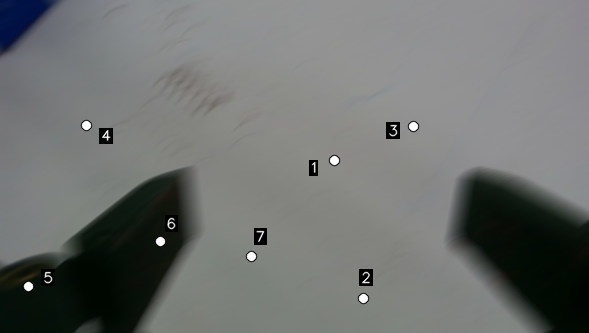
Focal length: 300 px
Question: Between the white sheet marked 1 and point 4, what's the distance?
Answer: 25.0 cm

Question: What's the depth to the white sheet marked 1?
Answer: 25.3 cm

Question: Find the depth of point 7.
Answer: 23.9 cm

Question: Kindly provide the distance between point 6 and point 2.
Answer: 18.2 cm

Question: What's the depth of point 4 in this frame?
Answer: 30.2 cm

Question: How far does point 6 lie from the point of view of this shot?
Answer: 7.7 cm

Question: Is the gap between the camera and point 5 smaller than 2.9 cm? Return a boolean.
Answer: False

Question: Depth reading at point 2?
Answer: 21.8 cm

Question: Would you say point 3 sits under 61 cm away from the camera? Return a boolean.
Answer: True

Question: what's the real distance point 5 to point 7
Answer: 19.2 cm

